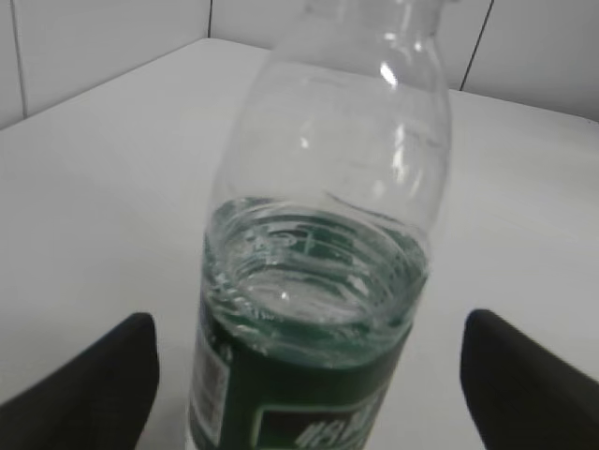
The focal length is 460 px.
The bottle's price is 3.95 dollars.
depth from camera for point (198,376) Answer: about 12.4 cm
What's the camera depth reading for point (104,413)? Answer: about 9.1 cm
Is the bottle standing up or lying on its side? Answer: The bottle is standing upright.
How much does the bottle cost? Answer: 3.95 dollars
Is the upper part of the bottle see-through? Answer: Yes, it is.
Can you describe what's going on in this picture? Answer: A clear bottle with a dark green lower part stands on a pale surface, seen close up. Two dark, blurry gripper fingers reach in from the left and right edges, on either side of the bottle. Behind it are plain light grey panels with thin dark seams.
